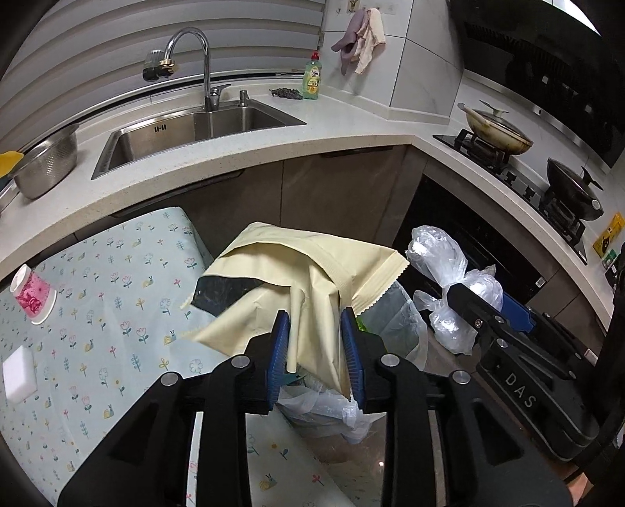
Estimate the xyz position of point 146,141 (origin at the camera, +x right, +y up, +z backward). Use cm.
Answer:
(-59.6, 39.9, -63.8)

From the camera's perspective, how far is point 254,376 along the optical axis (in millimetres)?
73

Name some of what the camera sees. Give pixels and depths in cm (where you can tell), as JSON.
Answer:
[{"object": "white sponge block", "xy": [20, 374]}, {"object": "pink paper cup", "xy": [33, 295]}, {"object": "steel colander", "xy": [47, 164]}, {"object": "sink", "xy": [188, 133], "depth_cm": 72.3}, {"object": "crumpled cream-yellow mailer bag", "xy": [297, 273], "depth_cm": 13.6}]

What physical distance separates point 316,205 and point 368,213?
303 mm

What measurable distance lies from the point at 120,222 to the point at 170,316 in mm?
261

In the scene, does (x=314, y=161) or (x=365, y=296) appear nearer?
(x=365, y=296)

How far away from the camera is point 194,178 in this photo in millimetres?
409

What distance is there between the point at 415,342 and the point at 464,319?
16.0cm

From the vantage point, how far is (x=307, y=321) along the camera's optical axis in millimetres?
124

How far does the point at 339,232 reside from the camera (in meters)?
0.89

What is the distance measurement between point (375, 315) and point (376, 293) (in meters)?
0.27

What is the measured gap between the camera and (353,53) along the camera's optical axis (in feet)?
2.25

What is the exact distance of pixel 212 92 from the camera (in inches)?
25.94

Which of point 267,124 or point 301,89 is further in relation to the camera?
point 301,89

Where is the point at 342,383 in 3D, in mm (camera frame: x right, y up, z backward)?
(15, -65, -107)

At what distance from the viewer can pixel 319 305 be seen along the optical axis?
11.8 centimetres

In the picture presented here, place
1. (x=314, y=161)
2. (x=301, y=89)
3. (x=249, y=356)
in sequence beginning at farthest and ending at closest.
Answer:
1. (x=301, y=89)
2. (x=314, y=161)
3. (x=249, y=356)

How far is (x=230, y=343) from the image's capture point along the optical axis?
0.14 meters
